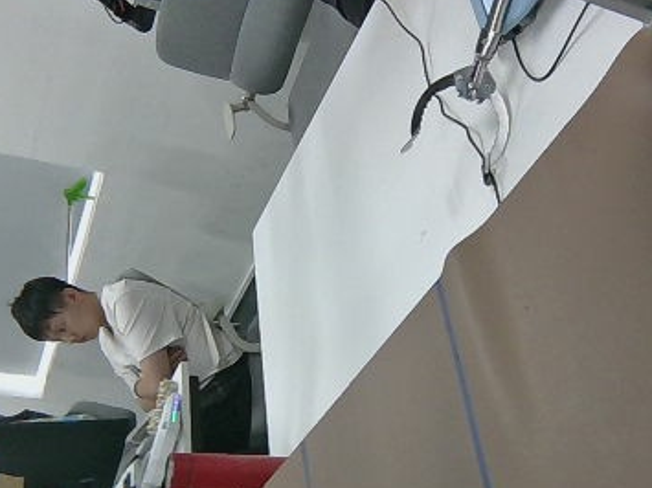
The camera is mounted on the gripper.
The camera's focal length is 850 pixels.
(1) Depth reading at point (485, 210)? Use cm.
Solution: 102.1 cm.
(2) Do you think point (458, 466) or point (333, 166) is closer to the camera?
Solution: Point (458, 466).
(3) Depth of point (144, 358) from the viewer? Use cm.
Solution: 263.3 cm.
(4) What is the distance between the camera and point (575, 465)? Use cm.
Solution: 64.8 cm.
